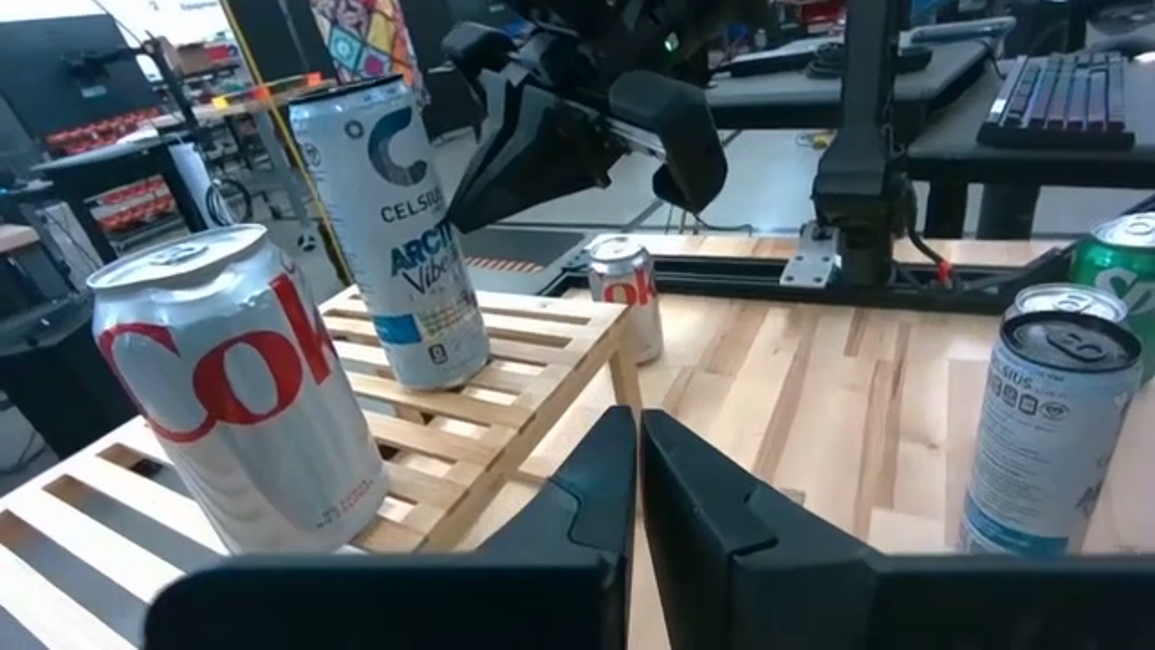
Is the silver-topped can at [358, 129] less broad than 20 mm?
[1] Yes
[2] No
2

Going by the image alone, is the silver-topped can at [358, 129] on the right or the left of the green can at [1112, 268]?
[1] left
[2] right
1

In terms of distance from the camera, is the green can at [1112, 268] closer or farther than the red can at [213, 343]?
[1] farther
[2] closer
1

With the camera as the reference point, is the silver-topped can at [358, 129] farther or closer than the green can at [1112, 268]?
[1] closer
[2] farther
1

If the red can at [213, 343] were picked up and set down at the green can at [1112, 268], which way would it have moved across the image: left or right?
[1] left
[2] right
2

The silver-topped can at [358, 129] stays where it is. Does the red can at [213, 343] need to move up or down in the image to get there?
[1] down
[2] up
2

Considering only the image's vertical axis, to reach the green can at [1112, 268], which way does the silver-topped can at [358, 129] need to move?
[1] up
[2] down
2

